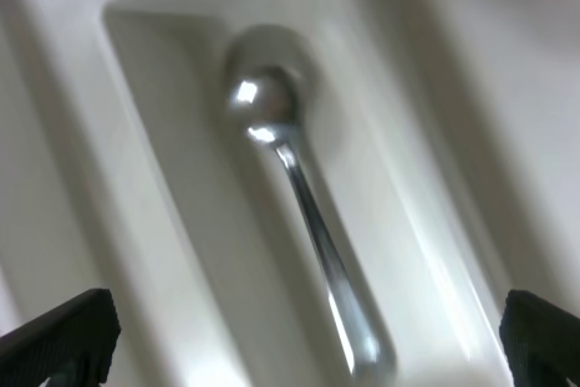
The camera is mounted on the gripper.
For the fingertips to be even with the spoon at <263, 95>, the arm must advance 0.120 m.
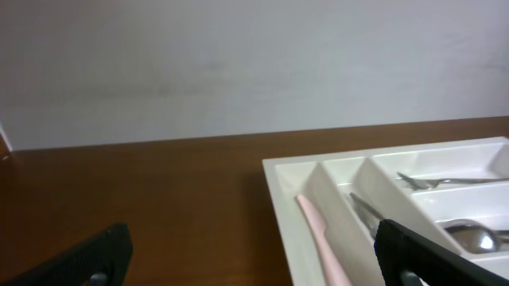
For the fingertips to be even with the spoon at <481, 239>, the arm must advance 0.158 m.
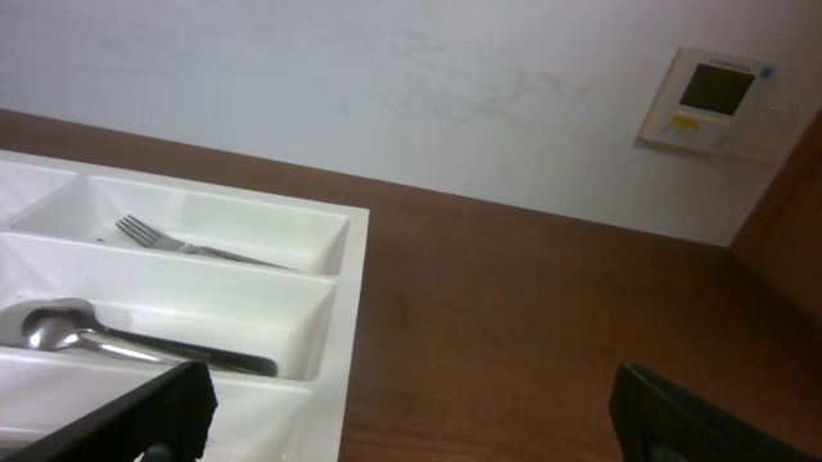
For the fingertips to be even with the tray at <275, 313>, the arm must advance 0.193 m.
